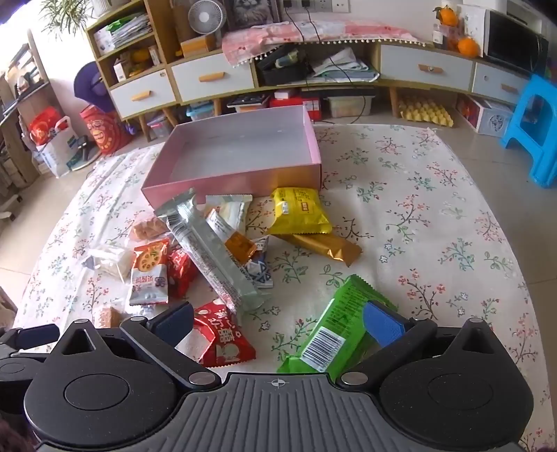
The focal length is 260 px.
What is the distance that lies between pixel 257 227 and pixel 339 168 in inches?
6.09

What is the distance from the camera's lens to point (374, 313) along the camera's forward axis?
112mm

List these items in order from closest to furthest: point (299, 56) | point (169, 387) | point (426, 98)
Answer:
1. point (169, 387)
2. point (299, 56)
3. point (426, 98)

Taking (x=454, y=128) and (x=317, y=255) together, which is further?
(x=454, y=128)

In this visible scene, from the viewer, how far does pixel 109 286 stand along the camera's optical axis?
0.284 m

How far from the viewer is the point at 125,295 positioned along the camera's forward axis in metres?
0.272

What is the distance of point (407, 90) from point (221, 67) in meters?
0.903

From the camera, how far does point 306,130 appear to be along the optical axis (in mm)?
418

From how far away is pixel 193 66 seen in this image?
906 mm

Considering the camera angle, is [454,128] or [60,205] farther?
[60,205]

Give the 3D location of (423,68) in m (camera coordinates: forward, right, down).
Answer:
(0.804, 0.618, -0.733)

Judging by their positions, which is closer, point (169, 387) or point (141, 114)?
point (169, 387)

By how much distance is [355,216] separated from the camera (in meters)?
0.304

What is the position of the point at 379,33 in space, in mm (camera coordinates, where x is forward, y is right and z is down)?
(747, 408, -841)

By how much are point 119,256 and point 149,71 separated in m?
1.097

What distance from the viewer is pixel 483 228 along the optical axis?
0.846 feet

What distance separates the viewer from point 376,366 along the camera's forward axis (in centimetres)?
6.1

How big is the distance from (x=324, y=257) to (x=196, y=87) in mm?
1091

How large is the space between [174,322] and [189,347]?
0.147 metres

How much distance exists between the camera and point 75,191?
1159mm

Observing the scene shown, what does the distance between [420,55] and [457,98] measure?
511 mm

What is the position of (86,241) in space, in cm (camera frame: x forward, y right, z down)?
(34.6, -32.0, 0.2)

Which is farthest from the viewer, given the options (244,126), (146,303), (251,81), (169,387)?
(251,81)
